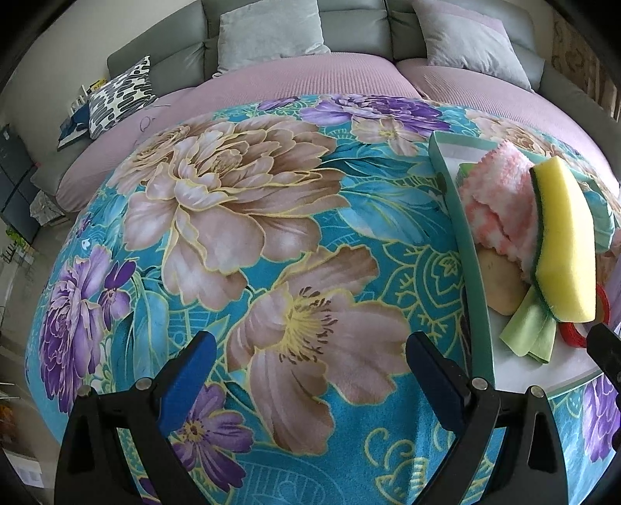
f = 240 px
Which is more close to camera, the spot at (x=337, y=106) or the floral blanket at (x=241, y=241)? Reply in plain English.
The nearer one is the floral blanket at (x=241, y=241).
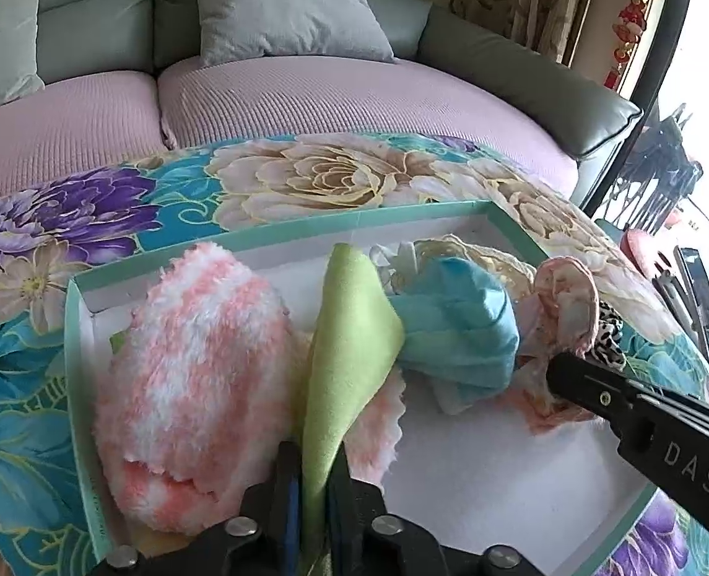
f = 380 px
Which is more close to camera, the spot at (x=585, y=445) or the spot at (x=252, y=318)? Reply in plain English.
The nearer one is the spot at (x=252, y=318).
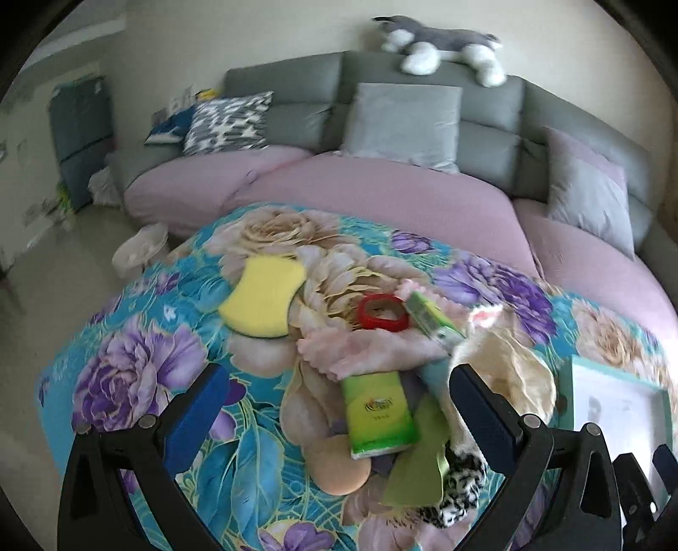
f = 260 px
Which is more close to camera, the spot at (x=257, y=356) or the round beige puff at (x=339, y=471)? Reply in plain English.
The nearer one is the round beige puff at (x=339, y=471).
